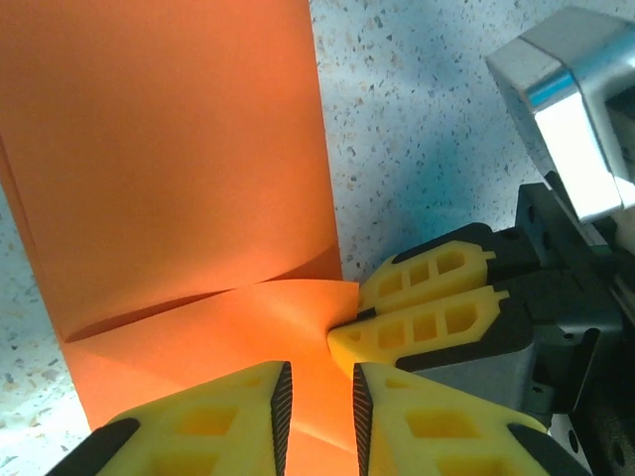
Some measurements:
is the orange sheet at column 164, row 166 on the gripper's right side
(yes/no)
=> no
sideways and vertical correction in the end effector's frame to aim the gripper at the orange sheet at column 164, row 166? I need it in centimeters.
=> 4.7 left / 4.0 up
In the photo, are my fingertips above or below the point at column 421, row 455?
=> above
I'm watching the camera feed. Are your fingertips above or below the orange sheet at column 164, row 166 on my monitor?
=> below
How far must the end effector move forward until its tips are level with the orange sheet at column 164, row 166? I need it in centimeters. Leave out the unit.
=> 4.2
